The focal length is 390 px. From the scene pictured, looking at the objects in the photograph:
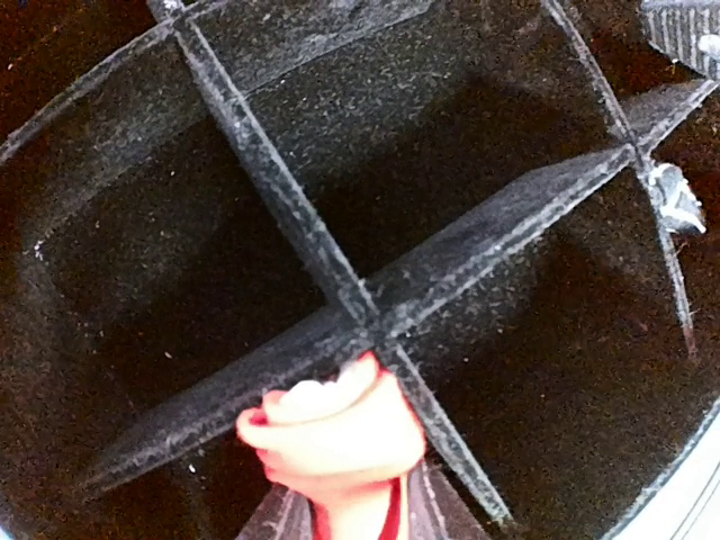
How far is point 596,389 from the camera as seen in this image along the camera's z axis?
112mm

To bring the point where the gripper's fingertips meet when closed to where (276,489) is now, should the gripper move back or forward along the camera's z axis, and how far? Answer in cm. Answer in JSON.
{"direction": "back", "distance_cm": 1.9}

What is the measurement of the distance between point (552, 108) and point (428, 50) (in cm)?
5.1

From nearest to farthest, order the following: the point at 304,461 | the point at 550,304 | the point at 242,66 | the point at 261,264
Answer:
the point at 304,461 < the point at 242,66 < the point at 261,264 < the point at 550,304

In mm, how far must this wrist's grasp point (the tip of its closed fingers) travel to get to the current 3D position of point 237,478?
59

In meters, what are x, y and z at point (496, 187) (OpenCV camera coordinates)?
(0.053, -0.031, 0.131)

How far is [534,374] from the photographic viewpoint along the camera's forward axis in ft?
0.447

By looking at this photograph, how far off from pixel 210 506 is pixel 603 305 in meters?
0.167

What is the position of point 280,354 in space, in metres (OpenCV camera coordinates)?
(-0.017, 0.020, 0.090)

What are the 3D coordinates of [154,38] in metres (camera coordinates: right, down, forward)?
(-0.040, -0.047, 0.061)

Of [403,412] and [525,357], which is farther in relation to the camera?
[525,357]

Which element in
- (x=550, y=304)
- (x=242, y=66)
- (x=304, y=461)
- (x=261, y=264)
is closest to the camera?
(x=304, y=461)

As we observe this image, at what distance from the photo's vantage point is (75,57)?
10.1 centimetres

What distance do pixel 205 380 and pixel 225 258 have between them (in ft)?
0.131

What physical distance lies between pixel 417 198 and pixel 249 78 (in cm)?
6.7

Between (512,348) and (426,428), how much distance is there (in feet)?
0.239

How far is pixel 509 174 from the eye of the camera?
0.131 meters

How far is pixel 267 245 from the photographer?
0.393 feet

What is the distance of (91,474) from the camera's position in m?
0.070

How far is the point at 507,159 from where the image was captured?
13.1 centimetres

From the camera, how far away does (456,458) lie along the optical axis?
0.082 metres

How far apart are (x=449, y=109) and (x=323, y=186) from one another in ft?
0.177

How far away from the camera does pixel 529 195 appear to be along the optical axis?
0.097 m

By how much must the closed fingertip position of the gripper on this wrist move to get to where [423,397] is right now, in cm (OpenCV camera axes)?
(1.3, -2.5, -1.2)

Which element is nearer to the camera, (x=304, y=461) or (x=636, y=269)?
(x=304, y=461)

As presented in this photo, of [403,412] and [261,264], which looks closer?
[403,412]

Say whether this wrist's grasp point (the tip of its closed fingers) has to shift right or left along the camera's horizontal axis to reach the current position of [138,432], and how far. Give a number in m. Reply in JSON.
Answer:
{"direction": "left", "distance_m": 0.060}
